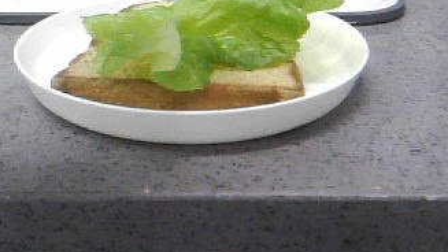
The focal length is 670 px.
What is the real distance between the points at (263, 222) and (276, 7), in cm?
11.0
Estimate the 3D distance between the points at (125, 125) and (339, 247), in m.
0.100
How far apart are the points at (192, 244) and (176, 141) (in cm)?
4.4
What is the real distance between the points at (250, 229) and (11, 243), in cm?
9.4
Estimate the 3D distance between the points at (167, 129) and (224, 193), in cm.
3.9
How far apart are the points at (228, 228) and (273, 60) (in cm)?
9.6
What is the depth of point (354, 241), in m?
0.266
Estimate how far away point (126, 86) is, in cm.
30.7
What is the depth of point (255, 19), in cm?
33.3
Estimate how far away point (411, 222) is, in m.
0.263
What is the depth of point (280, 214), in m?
0.261
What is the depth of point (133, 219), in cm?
26.3
